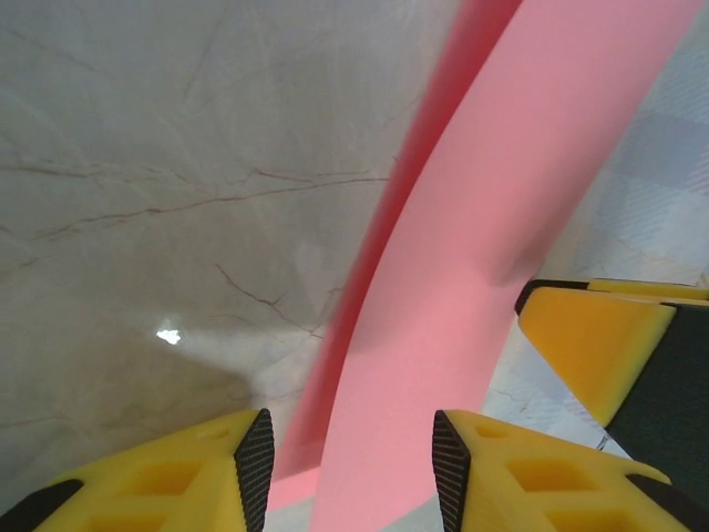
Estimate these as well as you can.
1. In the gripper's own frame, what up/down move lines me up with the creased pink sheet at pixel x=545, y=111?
Shift 59 millimetres up.
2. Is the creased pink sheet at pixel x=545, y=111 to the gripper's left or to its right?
I'm going with right.
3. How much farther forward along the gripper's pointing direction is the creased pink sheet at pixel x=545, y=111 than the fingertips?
60 millimetres.
